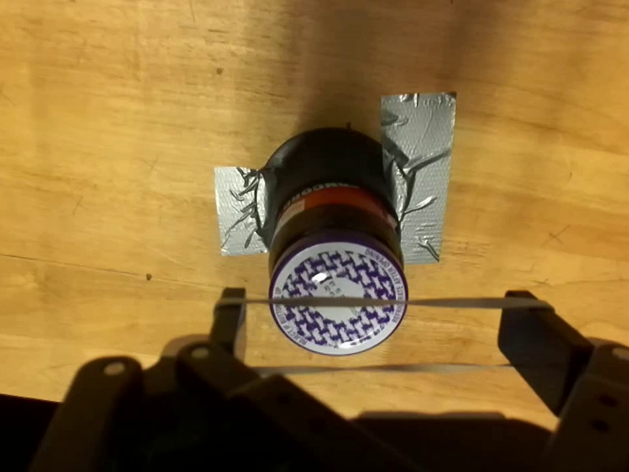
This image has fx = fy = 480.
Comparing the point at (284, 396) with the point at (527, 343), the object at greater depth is the point at (527, 343).
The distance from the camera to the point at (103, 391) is 9.7 centimeters.
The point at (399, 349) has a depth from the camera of 41.1 centimeters.
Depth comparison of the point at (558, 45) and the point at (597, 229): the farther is the point at (597, 229).
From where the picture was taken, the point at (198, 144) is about 33.8 centimeters away.
